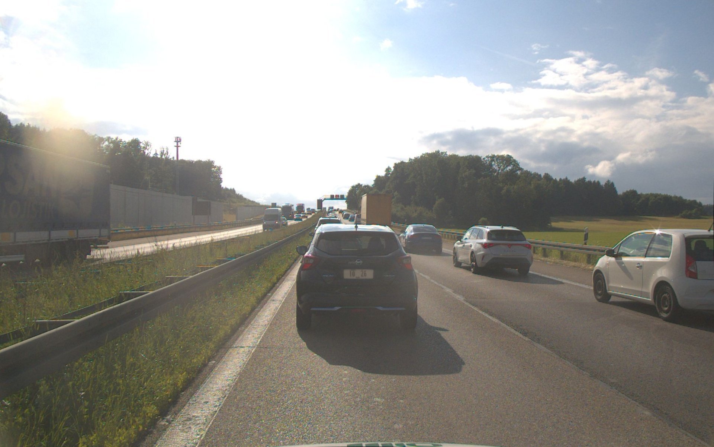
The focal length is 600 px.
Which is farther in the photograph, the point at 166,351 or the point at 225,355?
the point at 225,355

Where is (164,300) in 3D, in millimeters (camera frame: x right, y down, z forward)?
(-2340, 900, 7089)

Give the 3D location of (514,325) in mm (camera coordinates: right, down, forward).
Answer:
(2288, 1508, 9041)

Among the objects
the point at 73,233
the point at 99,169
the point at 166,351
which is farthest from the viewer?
the point at 99,169

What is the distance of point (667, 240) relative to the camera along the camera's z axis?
10.3m

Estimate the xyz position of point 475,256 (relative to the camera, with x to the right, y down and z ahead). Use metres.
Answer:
(3.50, 1.09, 18.67)

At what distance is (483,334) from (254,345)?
3171 mm

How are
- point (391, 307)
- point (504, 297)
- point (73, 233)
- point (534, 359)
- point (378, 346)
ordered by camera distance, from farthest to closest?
point (73, 233) > point (504, 297) > point (391, 307) > point (378, 346) > point (534, 359)

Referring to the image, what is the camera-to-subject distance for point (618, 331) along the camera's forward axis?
865cm

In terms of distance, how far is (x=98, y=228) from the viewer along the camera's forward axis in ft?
86.3

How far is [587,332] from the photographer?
335 inches

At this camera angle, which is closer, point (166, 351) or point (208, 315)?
point (166, 351)

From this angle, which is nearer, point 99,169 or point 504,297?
point 504,297

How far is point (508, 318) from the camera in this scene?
9.52 m

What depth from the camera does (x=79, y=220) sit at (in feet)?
79.4

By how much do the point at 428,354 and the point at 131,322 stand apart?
3302 mm

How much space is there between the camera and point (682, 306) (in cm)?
951

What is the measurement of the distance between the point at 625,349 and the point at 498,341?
1541 mm

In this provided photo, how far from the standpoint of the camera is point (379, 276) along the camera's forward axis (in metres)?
8.19

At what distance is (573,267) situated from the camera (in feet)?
70.1

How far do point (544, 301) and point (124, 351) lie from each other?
8.61 meters

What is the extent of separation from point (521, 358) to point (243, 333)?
3.74 metres

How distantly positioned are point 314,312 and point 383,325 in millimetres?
1348
